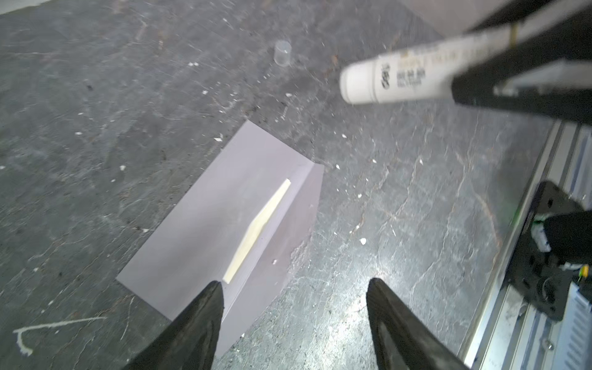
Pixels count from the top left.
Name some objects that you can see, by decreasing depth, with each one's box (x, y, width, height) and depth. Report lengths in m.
clear plastic cap: [274, 40, 18, 27], 0.327 m
folded gray paper: [117, 121, 206, 234], 0.226 m

